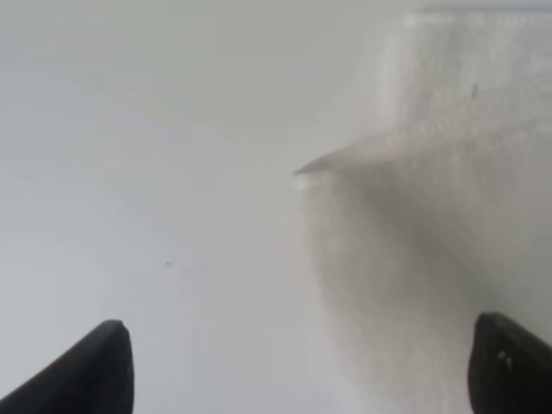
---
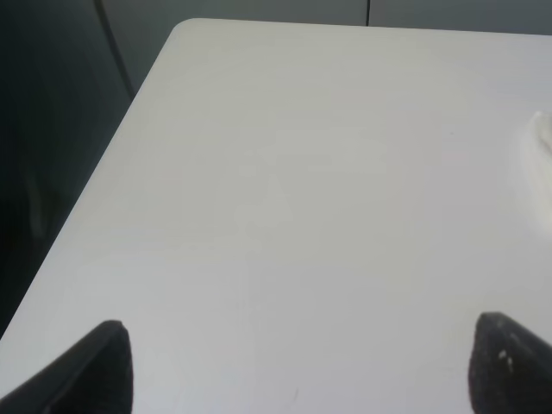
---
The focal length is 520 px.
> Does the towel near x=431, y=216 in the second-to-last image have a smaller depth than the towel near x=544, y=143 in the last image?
yep
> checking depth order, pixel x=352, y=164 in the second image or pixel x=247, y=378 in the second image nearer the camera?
pixel x=247, y=378 in the second image
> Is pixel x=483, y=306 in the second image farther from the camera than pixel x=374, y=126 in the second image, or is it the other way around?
pixel x=374, y=126 in the second image
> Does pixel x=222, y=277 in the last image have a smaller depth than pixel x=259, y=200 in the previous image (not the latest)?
nope
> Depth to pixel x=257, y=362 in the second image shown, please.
34.2 centimetres
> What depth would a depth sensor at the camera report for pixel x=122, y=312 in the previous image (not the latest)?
22.4 centimetres
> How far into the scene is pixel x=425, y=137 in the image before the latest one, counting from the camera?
21.3 centimetres
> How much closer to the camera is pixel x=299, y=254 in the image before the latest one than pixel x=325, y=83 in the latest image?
33.4 centimetres
